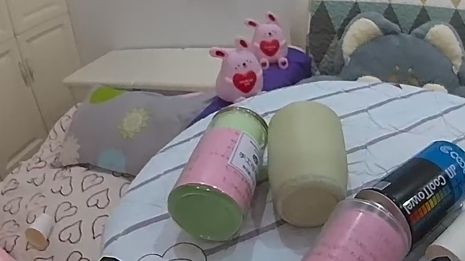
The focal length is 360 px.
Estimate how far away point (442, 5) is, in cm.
97.7
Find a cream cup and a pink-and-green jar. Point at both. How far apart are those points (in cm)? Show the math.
Cream cup: pixel (307, 171), depth ≈ 29.3 cm
Pink-and-green jar: pixel (218, 183), depth ≈ 27.8 cm
Gap across the image ≈ 7.2 cm
Depth gap = 29.3 - 27.8 = 1.5 cm
Distance = sqrt(gap across the image^2 + depth gap^2) = sqrt(7.2^2 + 1.5^2) = 7.4 cm
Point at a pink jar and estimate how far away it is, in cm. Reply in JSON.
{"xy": [350, 260], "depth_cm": 21.7}
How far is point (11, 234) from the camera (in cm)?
88.7
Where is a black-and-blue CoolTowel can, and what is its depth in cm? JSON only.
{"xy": [431, 191], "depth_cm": 26.2}
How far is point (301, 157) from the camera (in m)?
0.305
